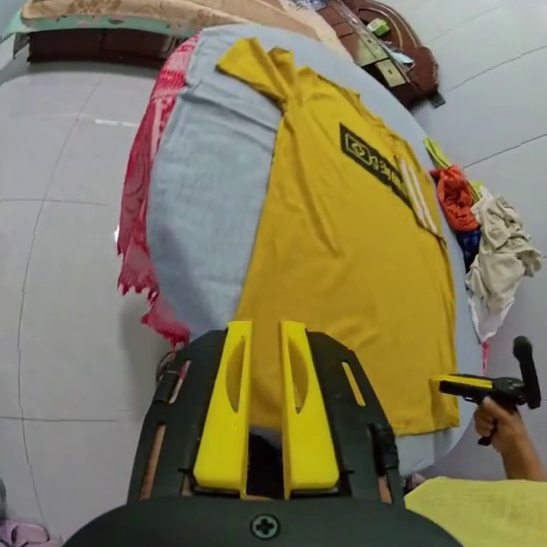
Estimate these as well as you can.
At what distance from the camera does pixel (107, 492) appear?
68.1 centimetres

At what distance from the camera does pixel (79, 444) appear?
72.2 centimetres

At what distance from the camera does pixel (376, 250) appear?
51.7 centimetres

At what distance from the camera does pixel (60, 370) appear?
80.7 centimetres

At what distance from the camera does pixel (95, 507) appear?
61.4 centimetres

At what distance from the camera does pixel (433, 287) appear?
63.9 centimetres

